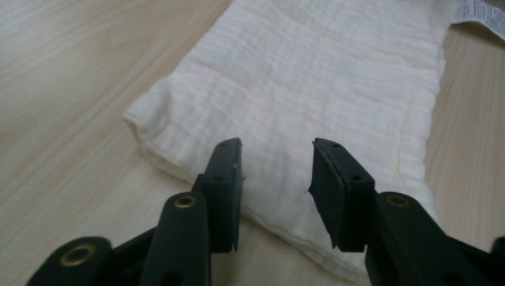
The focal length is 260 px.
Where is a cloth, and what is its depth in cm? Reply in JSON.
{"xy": [310, 78], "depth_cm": 15.6}
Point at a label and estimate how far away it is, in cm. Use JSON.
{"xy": [480, 16], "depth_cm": 22.7}
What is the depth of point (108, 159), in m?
0.116
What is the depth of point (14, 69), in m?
0.128
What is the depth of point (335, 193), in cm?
7.6
